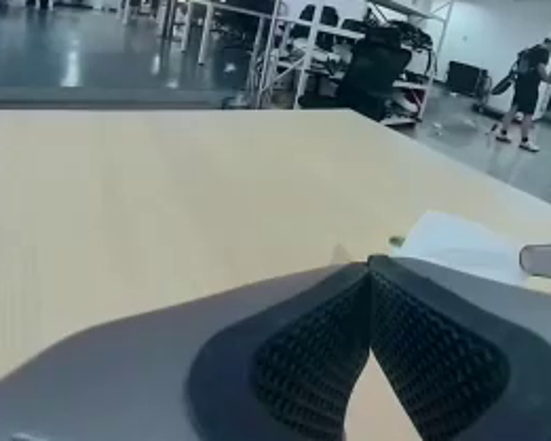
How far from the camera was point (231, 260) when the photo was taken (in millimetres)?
385

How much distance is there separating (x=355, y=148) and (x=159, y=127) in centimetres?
44.3

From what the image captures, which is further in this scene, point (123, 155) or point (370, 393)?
point (123, 155)

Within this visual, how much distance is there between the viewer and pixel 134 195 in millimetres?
451

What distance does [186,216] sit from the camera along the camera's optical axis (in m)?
0.437

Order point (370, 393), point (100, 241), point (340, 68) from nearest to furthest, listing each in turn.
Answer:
1. point (370, 393)
2. point (100, 241)
3. point (340, 68)

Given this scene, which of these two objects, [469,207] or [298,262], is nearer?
[298,262]

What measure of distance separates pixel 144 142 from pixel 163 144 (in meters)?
0.035

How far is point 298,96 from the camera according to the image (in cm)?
217.7

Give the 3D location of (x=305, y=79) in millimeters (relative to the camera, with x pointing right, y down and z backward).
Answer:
(185, -1008, -2139)

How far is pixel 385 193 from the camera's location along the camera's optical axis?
567 mm

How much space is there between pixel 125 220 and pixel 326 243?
0.829 ft

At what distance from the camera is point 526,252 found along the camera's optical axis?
0.229 m

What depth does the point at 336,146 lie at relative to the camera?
0.731 m

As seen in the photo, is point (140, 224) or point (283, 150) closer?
point (140, 224)

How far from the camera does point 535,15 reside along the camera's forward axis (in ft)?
10.001

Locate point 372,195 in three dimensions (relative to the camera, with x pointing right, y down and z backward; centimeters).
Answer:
(17.2, -4.0, -55.8)

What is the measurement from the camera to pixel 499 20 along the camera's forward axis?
3.412 m

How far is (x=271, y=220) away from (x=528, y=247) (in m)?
0.319

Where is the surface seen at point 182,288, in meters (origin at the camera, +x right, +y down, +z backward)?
(-0.093, 0.069, -0.341)

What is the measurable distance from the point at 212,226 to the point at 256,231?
0.056 m

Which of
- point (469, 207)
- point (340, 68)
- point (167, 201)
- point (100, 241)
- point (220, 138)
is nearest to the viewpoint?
point (100, 241)

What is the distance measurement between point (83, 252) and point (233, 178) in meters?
0.256
